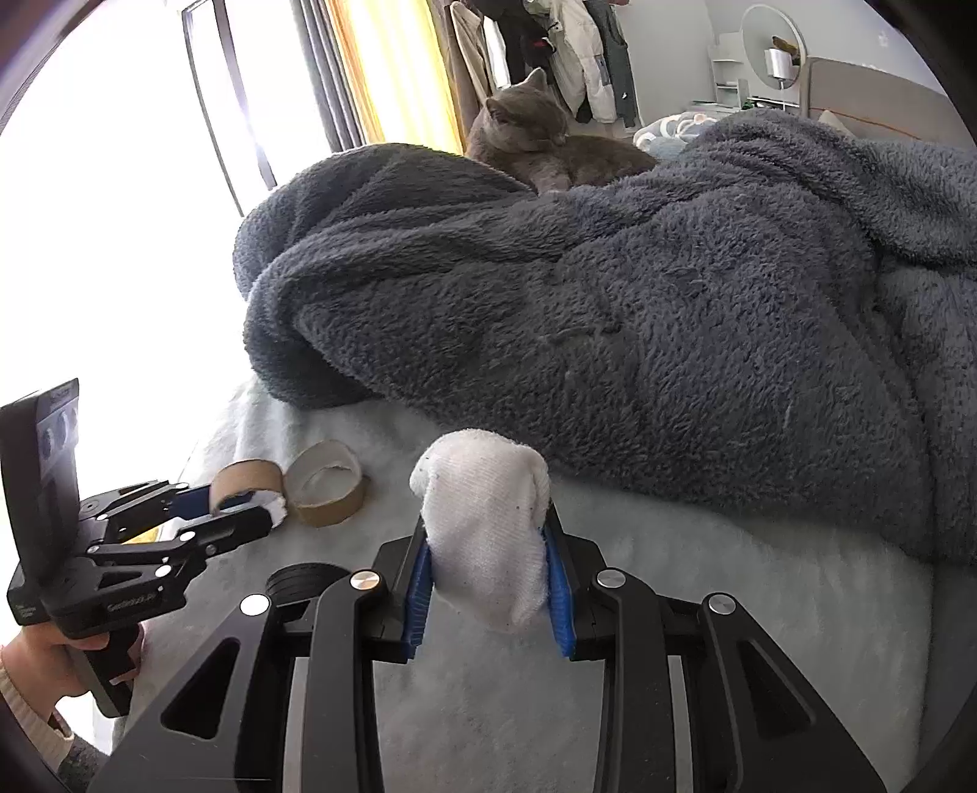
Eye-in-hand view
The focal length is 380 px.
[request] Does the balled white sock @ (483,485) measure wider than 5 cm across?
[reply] No
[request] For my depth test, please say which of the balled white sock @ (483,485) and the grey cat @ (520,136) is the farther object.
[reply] The grey cat
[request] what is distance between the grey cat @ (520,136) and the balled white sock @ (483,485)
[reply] 18.2 in
